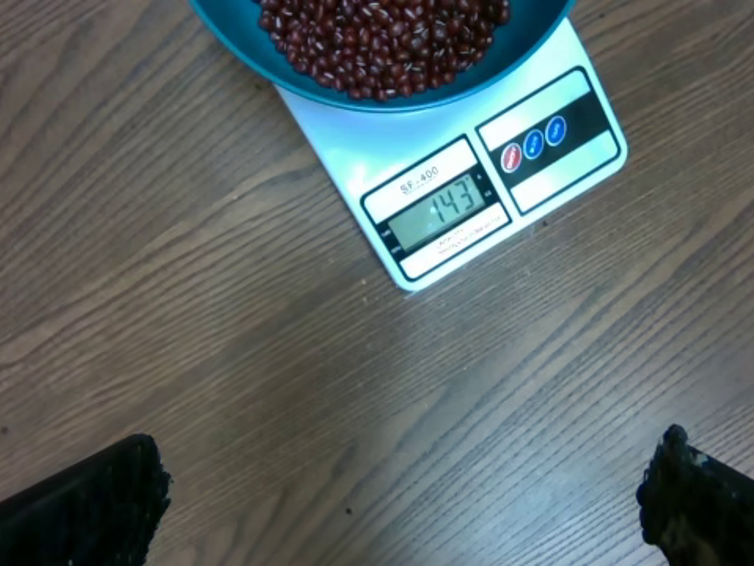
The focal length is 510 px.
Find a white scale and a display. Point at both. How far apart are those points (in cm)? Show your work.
White scale: pixel (453, 172), depth ≈ 27.9 cm
Display: pixel (450, 205), depth ≈ 28.5 cm
Offset in the image plane ≈ 1.7 cm
Depth offset = 28.5 − 27.9 = 0.6 cm
Distance = √(offset in the image plane² + depth offset²) = √(1.7² + 0.6²) = 1.8 cm
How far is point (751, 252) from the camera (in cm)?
31.7
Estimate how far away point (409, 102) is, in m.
0.246
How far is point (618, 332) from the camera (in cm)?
31.7
